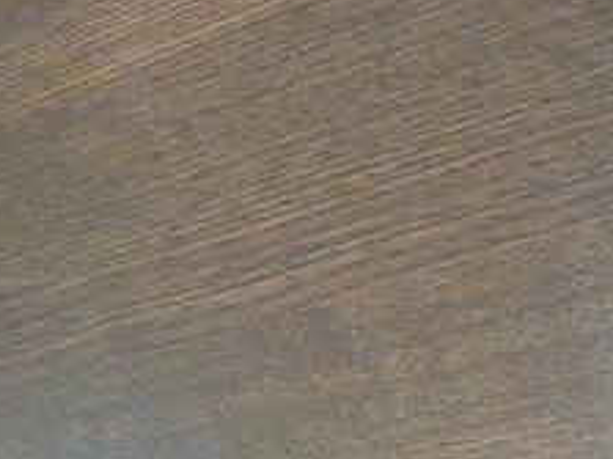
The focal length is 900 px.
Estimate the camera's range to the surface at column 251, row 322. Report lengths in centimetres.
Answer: The depth of the surface at column 251, row 322 is 33.8 cm.
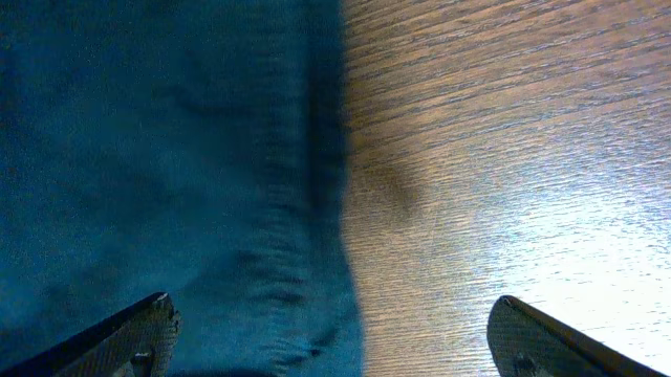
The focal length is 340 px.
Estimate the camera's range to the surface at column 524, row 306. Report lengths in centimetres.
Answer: The depth of the surface at column 524, row 306 is 8.3 cm.
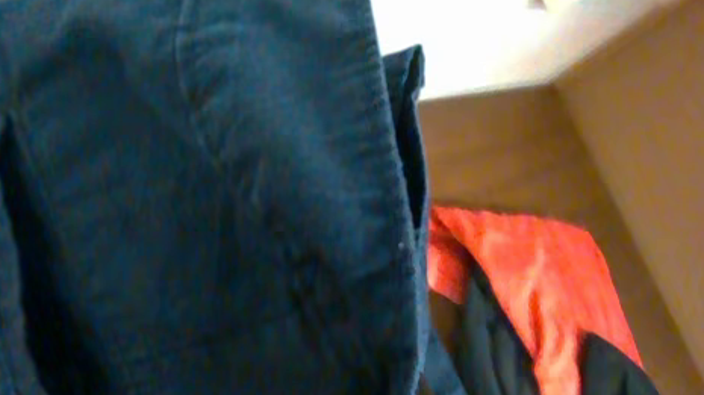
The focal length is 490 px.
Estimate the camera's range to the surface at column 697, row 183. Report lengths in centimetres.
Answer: The depth of the surface at column 697, row 183 is 46.8 cm.
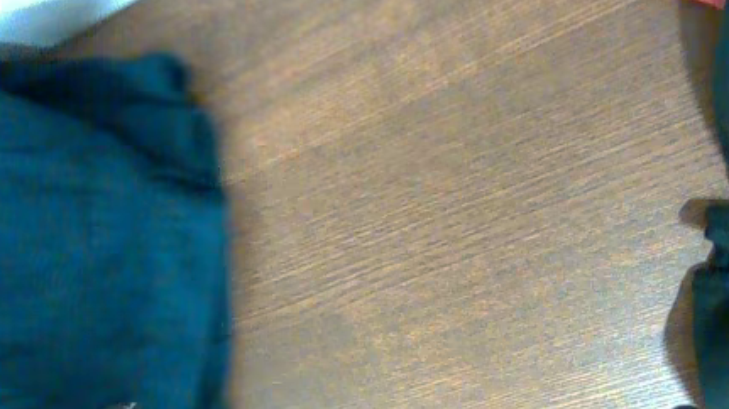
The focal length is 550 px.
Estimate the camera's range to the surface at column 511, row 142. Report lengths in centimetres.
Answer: The depth of the surface at column 511, row 142 is 33.1 cm.
